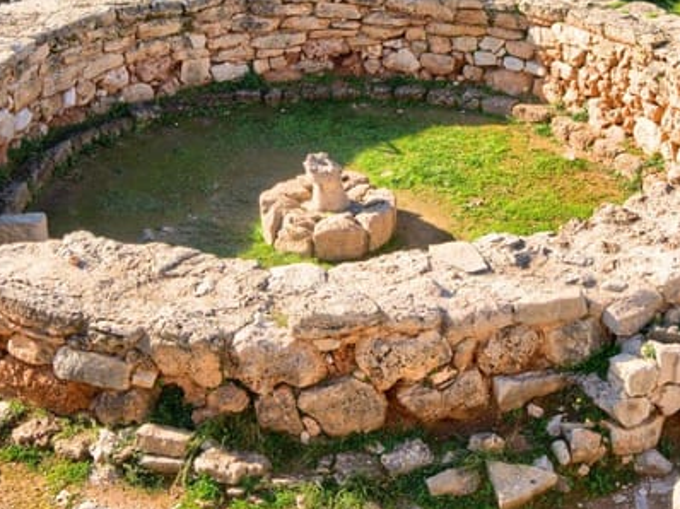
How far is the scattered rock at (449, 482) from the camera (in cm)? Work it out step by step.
Endpoints: (425, 485), (481, 479)
Physical span ≈ 32.3 cm
Span in the image = √((481 - 425)² + (485 - 479)²) = 56 px
Focal length ≈ 1370 px
Depth = focal length · physical span / span in the image = 1370 · 32.3 / 56 = 790.2 cm
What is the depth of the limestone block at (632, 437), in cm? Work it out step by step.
Endpoints: (608, 440), (662, 432)
Physical span ≈ 32.1 cm
Span in the image = √((662 - 608)² + (440 - 432)²) = 55 px
Depth = focal length · physical span / span in the image = 1370 · 32.1 / 55 = 799.6 cm
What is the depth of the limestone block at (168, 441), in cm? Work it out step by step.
Endpoints: (134, 436), (191, 446)
Physical span ≈ 33.7 cm
Span in the image = √((191 - 134)² + (446 - 436)²) = 58 px
Depth = focal length · physical span / span in the image = 1370 · 33.7 / 58 = 796.0 cm
